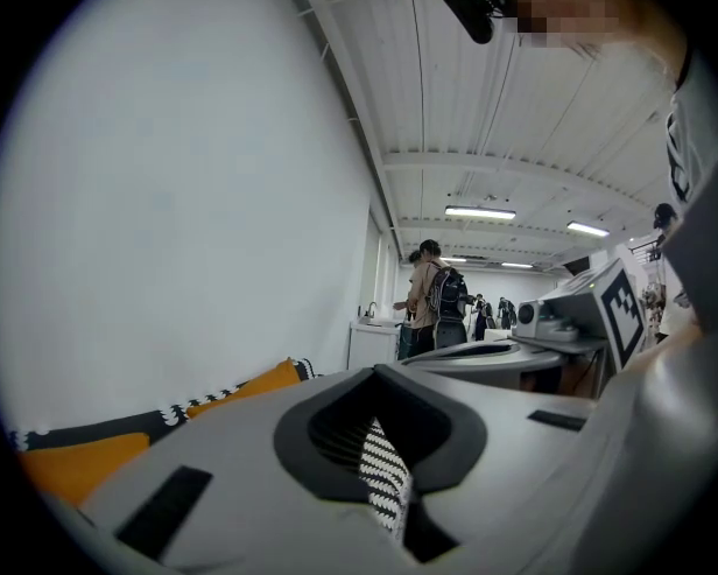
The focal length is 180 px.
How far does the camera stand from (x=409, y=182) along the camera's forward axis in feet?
7.456

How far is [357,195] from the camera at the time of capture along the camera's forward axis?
1.648m

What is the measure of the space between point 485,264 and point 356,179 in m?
3.931

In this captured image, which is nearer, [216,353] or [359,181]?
[216,353]

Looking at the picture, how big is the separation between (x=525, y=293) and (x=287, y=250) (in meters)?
5.332

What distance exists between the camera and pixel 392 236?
378.0 cm

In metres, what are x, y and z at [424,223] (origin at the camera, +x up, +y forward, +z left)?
(1.310, 3.314, -1.339)

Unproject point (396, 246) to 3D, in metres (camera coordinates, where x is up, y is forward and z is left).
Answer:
(1.020, 4.240, -0.943)

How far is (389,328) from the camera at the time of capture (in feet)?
5.448

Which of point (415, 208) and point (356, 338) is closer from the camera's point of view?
point (356, 338)

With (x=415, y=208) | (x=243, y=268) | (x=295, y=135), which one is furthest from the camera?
(x=415, y=208)

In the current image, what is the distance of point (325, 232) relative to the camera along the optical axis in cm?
115.8

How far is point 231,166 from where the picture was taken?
1.549ft

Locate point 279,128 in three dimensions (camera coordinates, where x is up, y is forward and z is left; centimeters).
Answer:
(75.0, 62.1, 38.8)

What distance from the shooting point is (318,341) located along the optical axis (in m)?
1.149

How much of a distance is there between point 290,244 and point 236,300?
0.393 meters

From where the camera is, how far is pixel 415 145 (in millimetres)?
1586

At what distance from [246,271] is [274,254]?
0.168 m

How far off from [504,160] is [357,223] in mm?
1872

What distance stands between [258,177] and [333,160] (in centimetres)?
78.9

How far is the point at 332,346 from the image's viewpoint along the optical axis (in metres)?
1.353

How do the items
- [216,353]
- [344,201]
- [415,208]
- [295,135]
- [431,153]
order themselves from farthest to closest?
1. [415,208]
2. [431,153]
3. [344,201]
4. [295,135]
5. [216,353]

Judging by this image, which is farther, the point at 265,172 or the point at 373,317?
the point at 373,317
